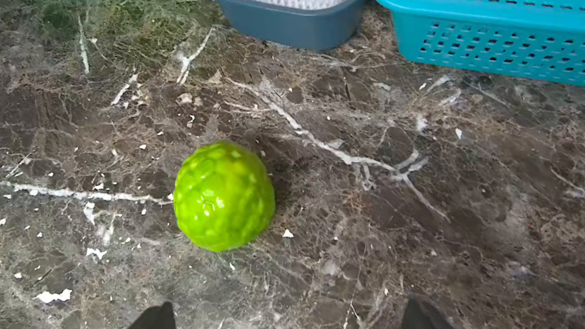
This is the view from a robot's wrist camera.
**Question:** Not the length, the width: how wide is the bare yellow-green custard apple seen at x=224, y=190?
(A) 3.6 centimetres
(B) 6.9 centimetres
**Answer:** (B)

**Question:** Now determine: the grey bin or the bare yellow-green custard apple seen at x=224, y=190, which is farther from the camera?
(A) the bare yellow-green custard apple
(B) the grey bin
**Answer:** (B)

